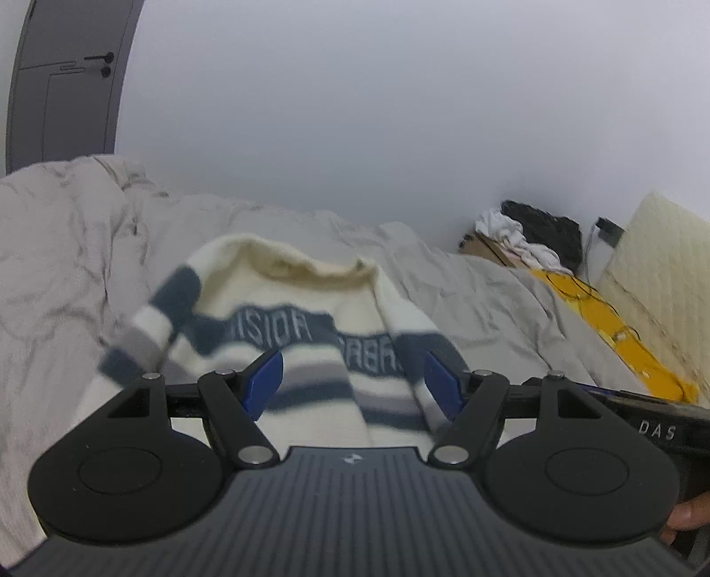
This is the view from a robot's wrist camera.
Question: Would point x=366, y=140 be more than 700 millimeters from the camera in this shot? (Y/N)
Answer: Y

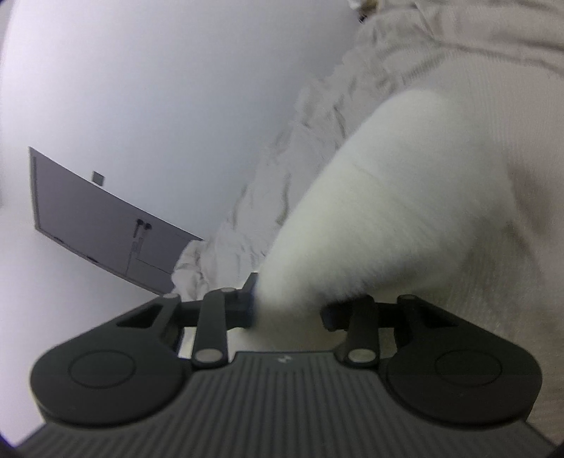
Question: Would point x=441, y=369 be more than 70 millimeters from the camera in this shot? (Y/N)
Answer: N

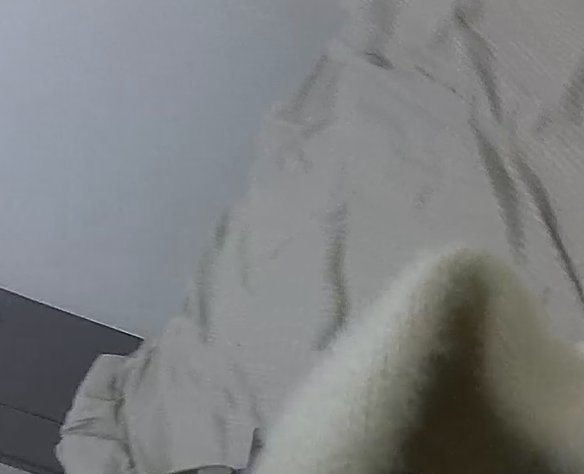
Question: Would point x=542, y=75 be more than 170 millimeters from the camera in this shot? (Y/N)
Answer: Y

